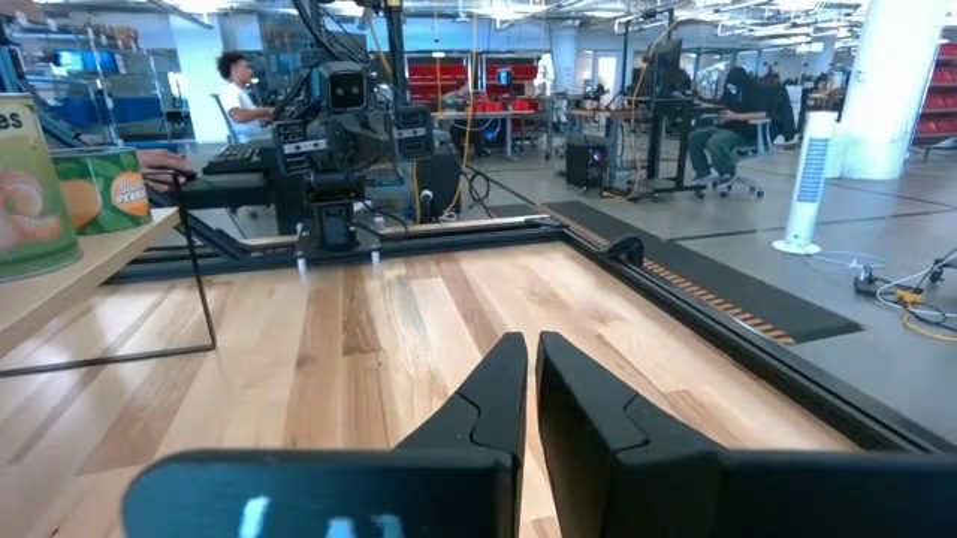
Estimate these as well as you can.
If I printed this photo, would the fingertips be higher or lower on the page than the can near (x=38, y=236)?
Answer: Lower.
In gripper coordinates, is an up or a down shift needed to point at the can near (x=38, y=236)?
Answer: Down.
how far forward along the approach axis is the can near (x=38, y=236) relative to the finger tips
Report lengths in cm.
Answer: 17.4 centimetres.
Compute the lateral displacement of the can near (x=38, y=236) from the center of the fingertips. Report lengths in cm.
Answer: 27.0 centimetres to the left.
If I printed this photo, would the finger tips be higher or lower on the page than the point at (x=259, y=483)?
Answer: Higher.
